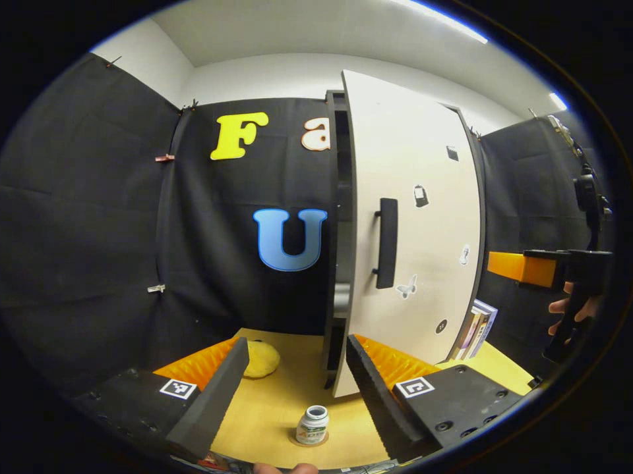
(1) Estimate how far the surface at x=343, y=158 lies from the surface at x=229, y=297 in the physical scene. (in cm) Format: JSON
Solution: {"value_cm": 84.8}
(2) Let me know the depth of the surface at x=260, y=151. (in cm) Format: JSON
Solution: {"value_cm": 92.0}
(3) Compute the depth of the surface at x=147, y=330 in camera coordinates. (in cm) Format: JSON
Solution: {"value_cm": 65.6}
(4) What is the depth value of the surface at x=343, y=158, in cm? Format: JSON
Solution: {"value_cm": 45.0}
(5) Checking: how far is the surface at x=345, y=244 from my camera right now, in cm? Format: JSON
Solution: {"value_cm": 44.7}
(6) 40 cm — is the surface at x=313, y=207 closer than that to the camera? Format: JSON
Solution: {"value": false}
